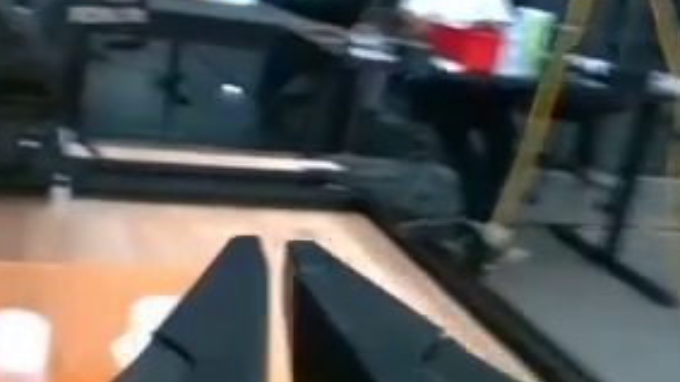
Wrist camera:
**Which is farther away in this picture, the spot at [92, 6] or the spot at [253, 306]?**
The spot at [92, 6] is more distant.

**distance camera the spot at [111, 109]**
The spot at [111, 109] sits about 337.6 cm away.

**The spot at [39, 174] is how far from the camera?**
68.9 cm, roughly.

